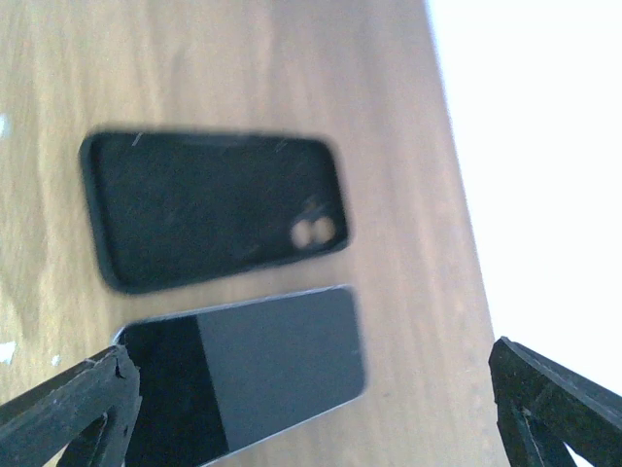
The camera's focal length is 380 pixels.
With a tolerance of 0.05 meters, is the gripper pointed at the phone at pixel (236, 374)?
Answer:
no
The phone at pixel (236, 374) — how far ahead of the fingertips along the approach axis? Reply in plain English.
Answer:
The along-axis distance from the fingertips to the phone at pixel (236, 374) works out to 7 centimeters.
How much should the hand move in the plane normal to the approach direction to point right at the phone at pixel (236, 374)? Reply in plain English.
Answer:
The in-plane displacement from the gripper axis to the phone at pixel (236, 374) amounts to 4 centimeters to the left and 8 centimeters down.
